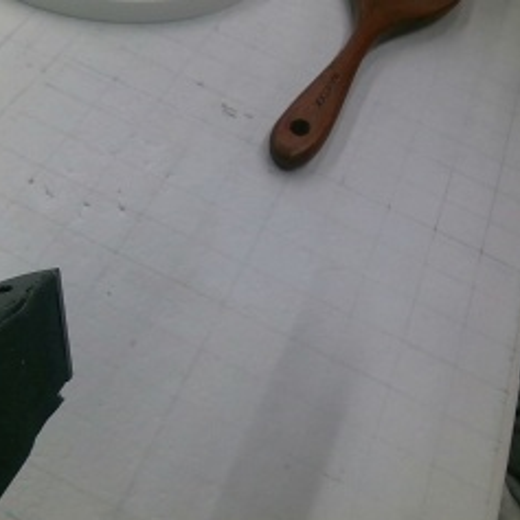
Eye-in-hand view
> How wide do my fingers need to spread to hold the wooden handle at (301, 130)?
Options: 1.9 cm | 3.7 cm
1.9 cm
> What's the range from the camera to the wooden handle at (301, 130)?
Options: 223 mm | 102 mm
223 mm
